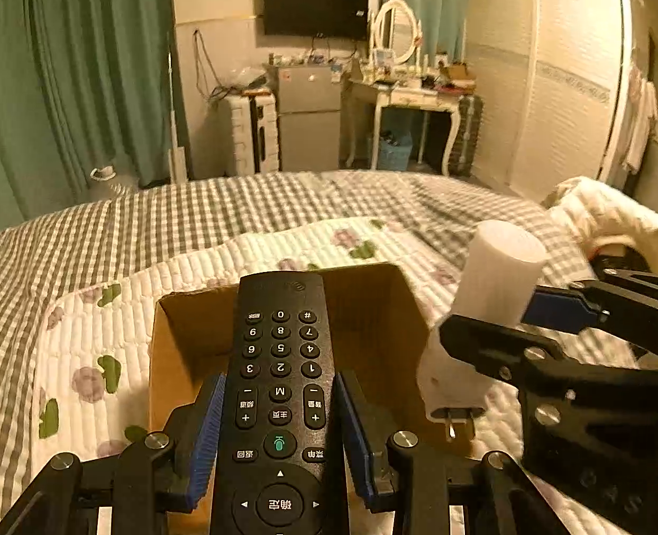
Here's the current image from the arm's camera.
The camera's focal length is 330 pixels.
> Checking: how far is the black TV remote seen at (x=280, y=410) from my camera right now? Give it in m. Leave out the unit.
0.101
> What depth would a depth sensor at the camera report for the spot at (x=147, y=315)? Give it in m. Leave out the unit.
0.354
> How far does the black TV remote seen at (x=280, y=410) sit from the open cardboard box seen at (x=181, y=335)? Give it in m. Leave out the unit.
0.213
